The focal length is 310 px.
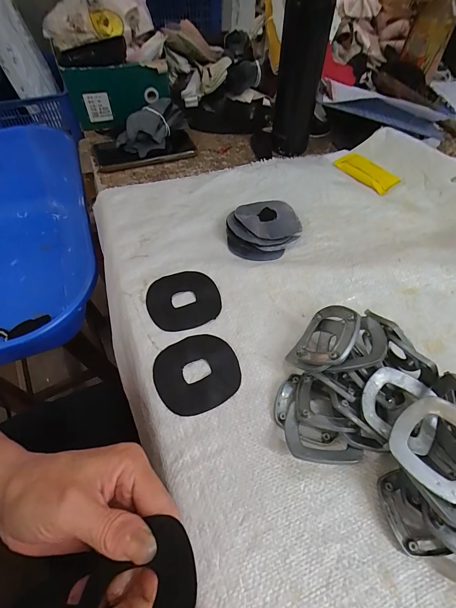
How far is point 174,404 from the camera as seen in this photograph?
0.941 feet

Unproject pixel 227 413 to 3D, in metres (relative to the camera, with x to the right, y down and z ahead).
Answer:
(-0.001, 0.101, 0.285)

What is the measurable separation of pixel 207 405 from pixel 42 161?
2.556ft

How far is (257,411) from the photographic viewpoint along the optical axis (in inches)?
11.30

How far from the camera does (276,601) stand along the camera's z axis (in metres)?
0.21

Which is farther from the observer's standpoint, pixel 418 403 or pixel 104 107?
pixel 104 107

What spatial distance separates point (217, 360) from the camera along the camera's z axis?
0.31 meters

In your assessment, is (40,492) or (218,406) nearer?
(40,492)

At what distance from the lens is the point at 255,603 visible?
0.21 meters

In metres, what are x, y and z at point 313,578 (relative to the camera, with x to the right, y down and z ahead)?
(0.061, 0.195, 0.221)

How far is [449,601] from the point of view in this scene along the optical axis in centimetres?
21.5

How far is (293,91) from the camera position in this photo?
19.34 inches

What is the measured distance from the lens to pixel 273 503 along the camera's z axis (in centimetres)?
24.6

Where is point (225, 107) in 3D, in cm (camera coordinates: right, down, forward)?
(-0.5, -40.2, 63.6)

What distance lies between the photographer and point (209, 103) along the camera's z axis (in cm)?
62.8

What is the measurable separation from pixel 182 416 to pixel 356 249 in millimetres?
299

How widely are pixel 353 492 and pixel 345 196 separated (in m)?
0.40

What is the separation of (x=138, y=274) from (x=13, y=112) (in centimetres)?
166.9

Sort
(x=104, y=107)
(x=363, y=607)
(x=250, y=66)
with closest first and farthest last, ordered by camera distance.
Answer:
(x=363, y=607) → (x=104, y=107) → (x=250, y=66)

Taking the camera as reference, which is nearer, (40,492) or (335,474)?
(40,492)

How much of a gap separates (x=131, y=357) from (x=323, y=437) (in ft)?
0.67

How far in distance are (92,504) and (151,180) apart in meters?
0.45

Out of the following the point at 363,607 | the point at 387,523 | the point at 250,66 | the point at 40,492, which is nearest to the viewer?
the point at 40,492
